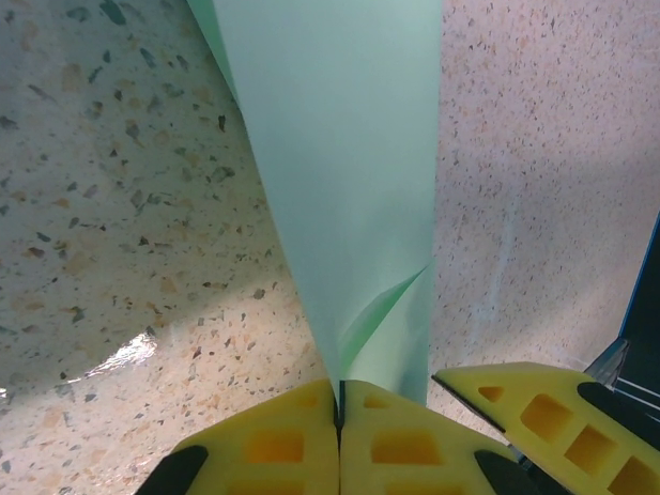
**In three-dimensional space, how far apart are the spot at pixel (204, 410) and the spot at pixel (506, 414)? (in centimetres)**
8.5

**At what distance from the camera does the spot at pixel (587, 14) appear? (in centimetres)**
21.0

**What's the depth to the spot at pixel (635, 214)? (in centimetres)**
40.6

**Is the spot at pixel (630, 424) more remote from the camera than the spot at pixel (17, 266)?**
Yep.

